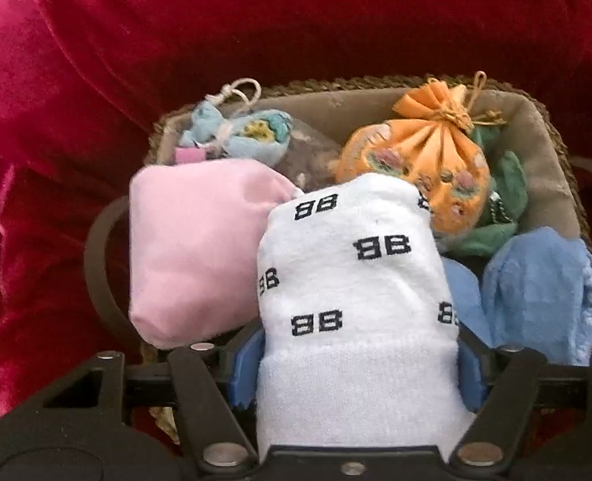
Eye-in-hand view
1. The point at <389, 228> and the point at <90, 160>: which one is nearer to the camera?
The point at <389, 228>.
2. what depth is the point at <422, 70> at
I'd estimate 0.210 meters.
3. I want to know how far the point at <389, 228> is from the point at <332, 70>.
Straight line: 0.115 meters.
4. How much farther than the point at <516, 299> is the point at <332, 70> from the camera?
By about 0.035 meters.
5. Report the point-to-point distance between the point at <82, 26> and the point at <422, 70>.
I'd say 0.194 meters.
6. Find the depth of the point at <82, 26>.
It's 0.203 meters away.
